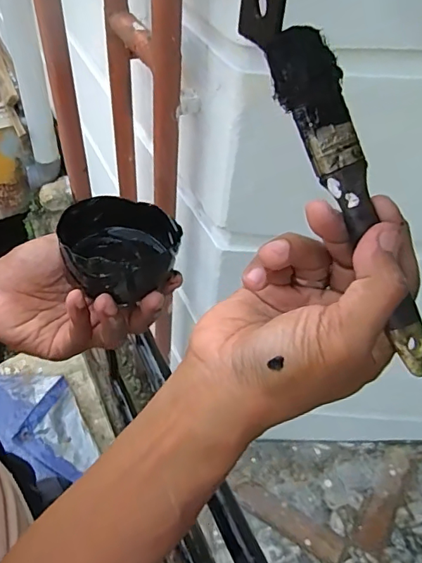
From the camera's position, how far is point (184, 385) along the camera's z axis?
24.6 cm

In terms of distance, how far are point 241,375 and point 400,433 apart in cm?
123.1

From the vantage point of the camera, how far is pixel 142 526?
0.24 meters

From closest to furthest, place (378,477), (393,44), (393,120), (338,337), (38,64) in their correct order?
(338,337)
(393,44)
(393,120)
(378,477)
(38,64)

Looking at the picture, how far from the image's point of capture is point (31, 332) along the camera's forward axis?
332 millimetres

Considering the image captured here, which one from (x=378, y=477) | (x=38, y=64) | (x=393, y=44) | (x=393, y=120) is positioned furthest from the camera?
(x=38, y=64)

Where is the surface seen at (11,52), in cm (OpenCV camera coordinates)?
(-94.0, -107.8, 208.0)

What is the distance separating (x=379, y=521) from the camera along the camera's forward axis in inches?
49.25

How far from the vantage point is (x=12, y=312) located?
330mm

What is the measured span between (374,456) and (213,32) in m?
1.13

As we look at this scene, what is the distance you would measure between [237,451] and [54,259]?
0.19m

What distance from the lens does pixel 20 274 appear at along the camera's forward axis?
334mm

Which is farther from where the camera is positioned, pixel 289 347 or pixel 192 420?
pixel 192 420

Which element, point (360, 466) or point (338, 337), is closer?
point (338, 337)

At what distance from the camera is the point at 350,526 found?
1.25 metres

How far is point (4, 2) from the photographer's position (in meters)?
1.96

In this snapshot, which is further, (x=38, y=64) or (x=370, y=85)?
(x=38, y=64)

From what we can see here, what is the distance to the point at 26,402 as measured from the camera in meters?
1.42

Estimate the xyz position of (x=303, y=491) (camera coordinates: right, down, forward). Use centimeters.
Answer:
(22.8, 53.1, 129.8)

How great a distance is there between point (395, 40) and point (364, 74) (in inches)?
2.00

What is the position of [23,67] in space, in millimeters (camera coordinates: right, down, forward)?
(-881, -1010, 2092)

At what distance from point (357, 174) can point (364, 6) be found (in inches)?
15.17

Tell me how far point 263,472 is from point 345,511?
21.0 cm
